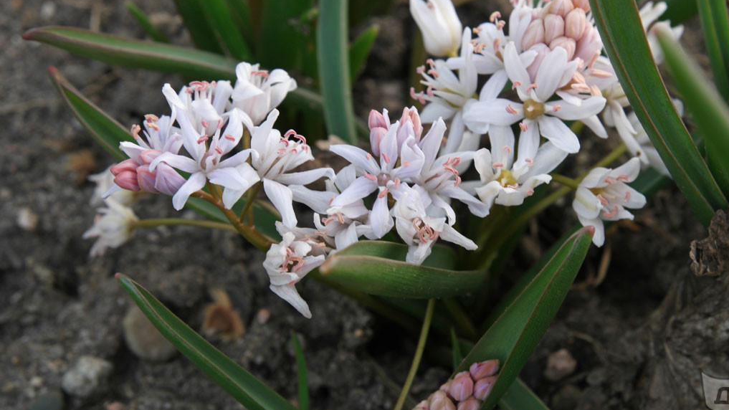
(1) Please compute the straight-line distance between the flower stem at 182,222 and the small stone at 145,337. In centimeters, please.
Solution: 5.8 cm
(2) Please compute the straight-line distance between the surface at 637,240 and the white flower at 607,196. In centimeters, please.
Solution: 7.3 cm
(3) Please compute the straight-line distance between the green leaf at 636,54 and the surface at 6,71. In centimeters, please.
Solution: 23.8 cm
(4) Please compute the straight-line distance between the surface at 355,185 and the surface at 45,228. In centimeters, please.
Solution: 14.7 cm
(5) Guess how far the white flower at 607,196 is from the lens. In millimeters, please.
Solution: 243 mm
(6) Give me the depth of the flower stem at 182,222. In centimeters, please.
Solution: 25.4 cm
